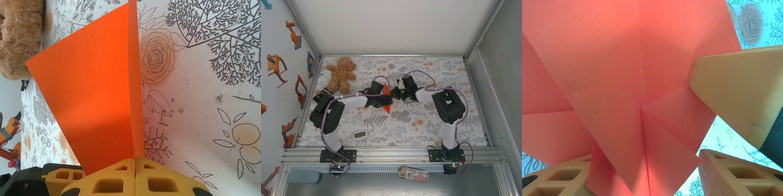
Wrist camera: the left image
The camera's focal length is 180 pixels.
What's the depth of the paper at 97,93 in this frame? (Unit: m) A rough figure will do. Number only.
0.10

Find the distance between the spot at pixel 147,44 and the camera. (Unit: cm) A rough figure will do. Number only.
14

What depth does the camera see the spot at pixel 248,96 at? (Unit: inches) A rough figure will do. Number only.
3

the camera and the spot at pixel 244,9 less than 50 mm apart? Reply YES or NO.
NO

